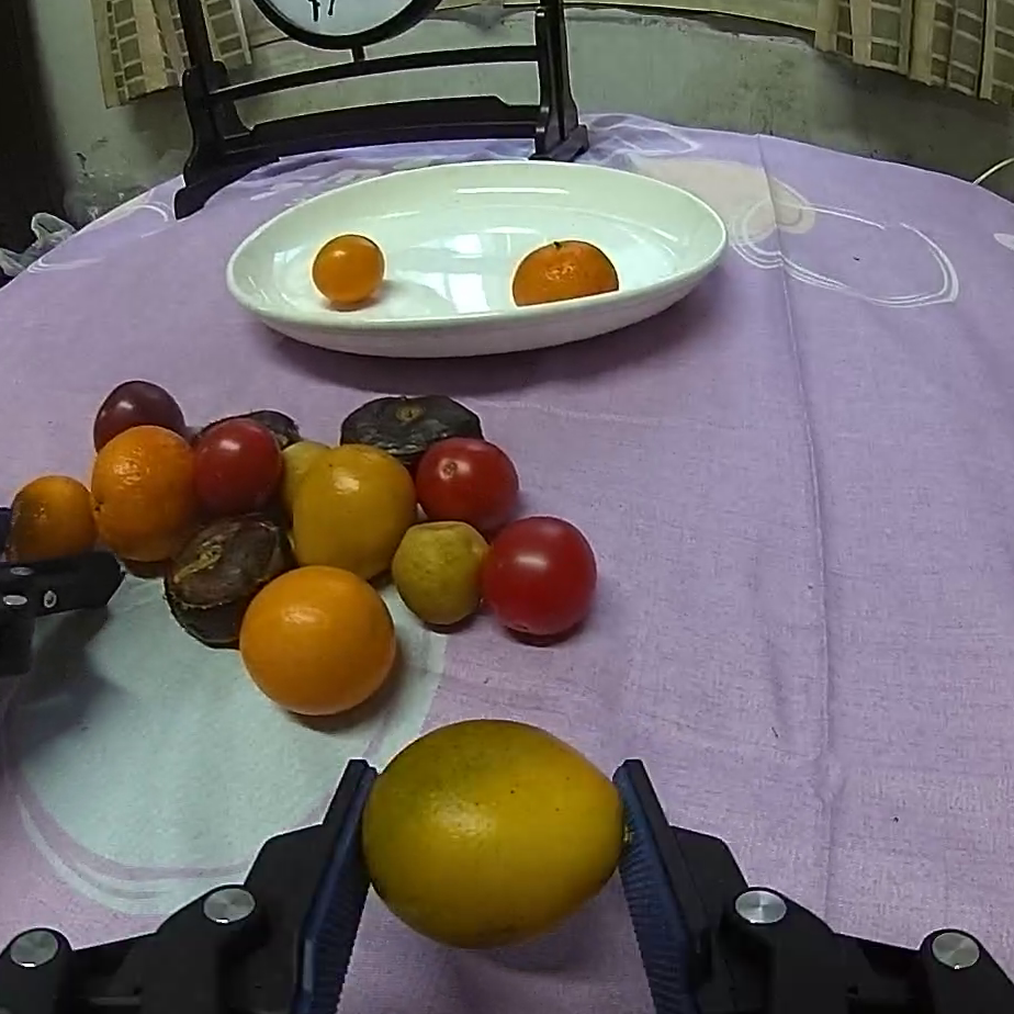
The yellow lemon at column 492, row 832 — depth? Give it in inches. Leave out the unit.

3.5

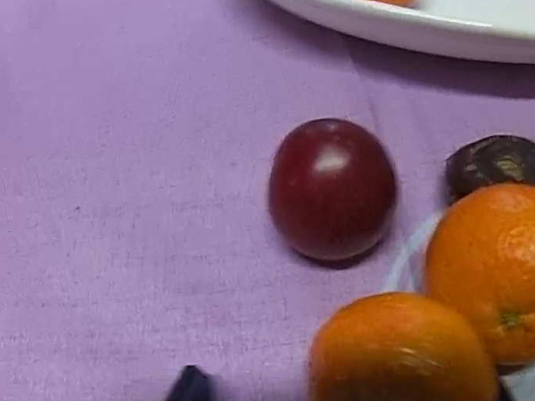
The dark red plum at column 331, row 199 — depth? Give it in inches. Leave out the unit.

4.8

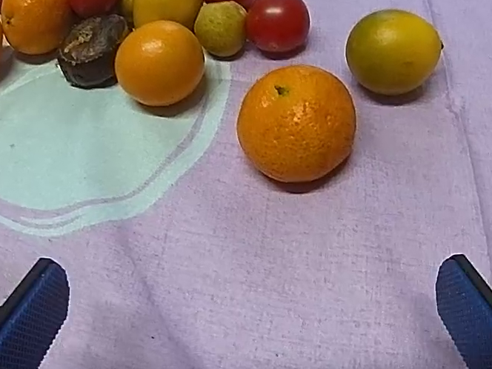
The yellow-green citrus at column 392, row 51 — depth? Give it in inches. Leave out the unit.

6.9

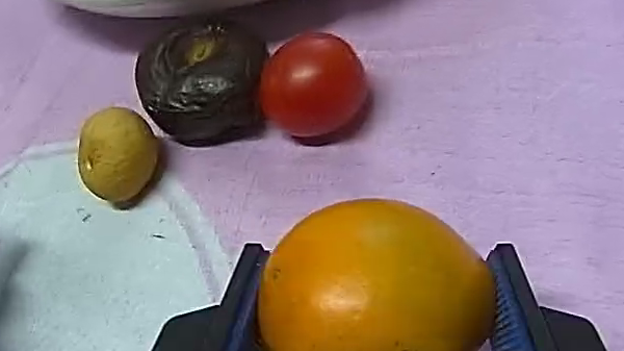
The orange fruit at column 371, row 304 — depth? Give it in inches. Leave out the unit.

3.7

